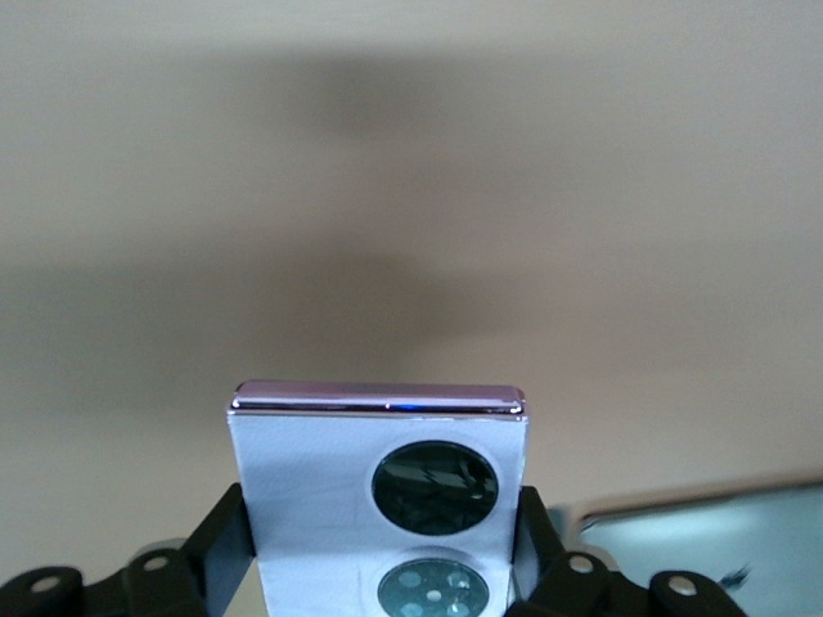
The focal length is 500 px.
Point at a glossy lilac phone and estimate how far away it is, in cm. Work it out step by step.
Location: (378, 495)
Edge pixels: (246, 499), (517, 499)
Size in the image = 517 - 246 = 271 px
Physical size ~ 7.4 cm
Distance from the camera = focal length * physical size / size in the image = 500 * 7.4 / 271 = 13.7 cm
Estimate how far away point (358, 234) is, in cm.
25.6
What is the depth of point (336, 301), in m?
0.28
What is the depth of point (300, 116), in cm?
22.3
